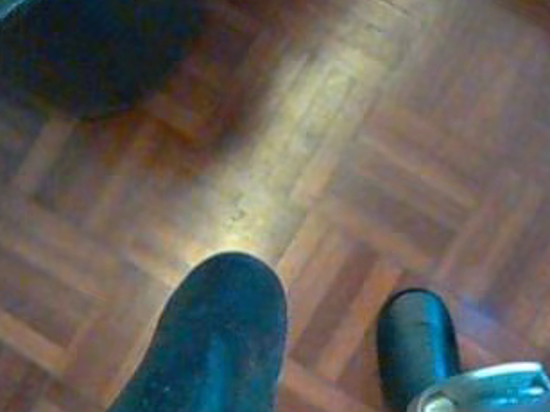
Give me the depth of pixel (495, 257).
63.1 cm
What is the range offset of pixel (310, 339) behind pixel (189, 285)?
55.5 cm
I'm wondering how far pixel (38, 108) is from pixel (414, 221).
35.0 cm
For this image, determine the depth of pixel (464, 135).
64.4 cm
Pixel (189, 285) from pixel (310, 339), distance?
56.7 cm
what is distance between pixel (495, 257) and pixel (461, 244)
3.2 cm
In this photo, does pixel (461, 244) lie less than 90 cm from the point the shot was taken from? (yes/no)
yes
